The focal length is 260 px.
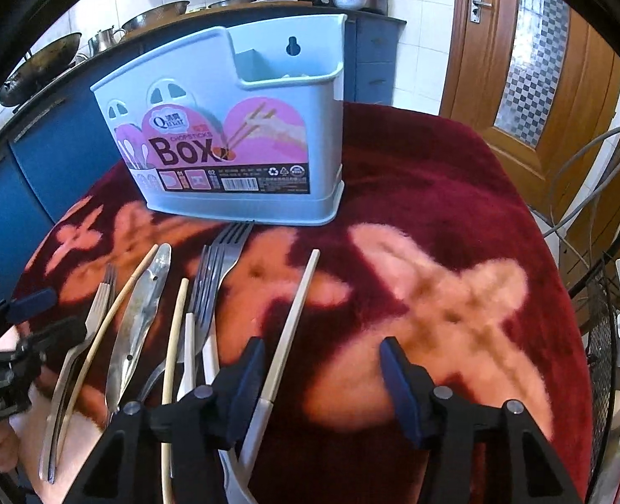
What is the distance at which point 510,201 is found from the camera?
0.667ft

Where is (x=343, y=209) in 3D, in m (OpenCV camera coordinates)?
(0.025, -0.032, 0.193)

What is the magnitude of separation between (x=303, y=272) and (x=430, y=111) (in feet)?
4.877

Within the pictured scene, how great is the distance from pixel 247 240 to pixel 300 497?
0.495ft

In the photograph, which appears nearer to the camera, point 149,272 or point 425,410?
point 425,410

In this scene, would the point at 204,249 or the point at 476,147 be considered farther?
the point at 476,147

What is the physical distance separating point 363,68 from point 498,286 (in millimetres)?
1229

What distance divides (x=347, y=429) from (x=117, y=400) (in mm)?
123

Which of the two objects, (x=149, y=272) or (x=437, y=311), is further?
(x=149, y=272)

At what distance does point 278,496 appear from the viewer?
72 mm

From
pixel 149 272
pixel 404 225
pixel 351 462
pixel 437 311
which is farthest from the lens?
pixel 404 225

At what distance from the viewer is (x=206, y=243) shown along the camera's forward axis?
17.2 cm

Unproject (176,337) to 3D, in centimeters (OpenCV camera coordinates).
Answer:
(-7.0, 4.3, 11.6)

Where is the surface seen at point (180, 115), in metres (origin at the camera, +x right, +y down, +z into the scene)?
(-0.079, -0.085, 0.128)

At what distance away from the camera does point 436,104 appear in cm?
114.1

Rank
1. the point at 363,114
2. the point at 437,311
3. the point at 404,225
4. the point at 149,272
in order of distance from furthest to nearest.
the point at 363,114, the point at 404,225, the point at 149,272, the point at 437,311

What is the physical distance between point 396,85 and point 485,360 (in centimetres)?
157.6

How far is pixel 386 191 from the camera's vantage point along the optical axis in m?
0.208

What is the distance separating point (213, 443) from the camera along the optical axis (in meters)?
0.057

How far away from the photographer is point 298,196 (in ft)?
0.565

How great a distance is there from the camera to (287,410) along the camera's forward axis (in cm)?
9.9

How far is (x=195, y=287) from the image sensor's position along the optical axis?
140 mm

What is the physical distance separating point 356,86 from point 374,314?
122.3 cm
